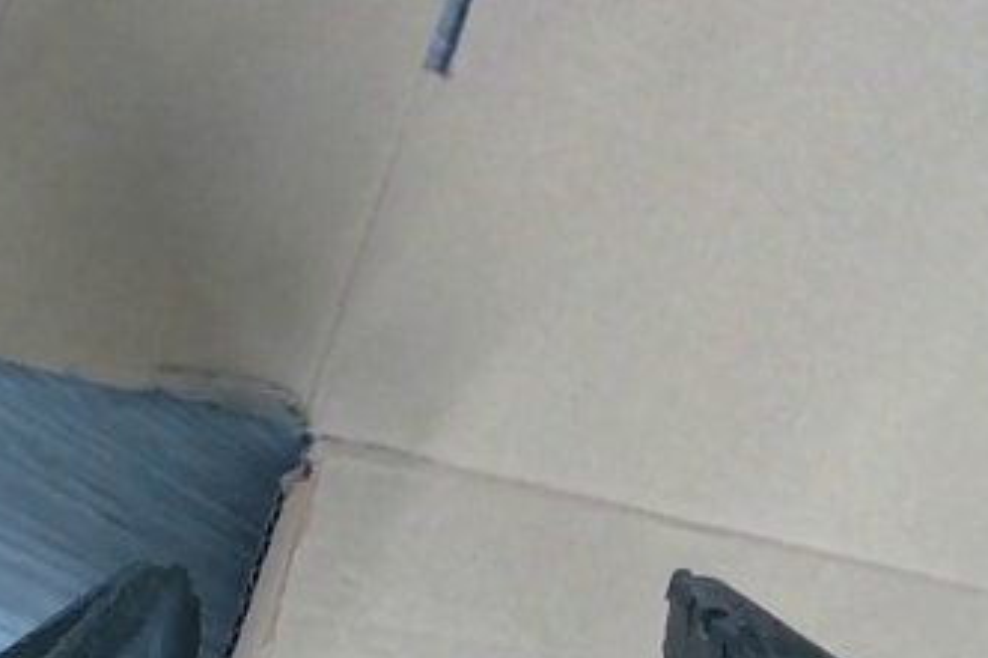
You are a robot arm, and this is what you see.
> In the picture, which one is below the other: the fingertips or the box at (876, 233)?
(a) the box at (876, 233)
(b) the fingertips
(b) the fingertips
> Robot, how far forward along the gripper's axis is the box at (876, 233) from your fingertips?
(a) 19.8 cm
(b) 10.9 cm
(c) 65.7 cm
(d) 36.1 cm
(b) 10.9 cm
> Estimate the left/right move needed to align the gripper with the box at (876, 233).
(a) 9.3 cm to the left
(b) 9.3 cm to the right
(b) 9.3 cm to the right
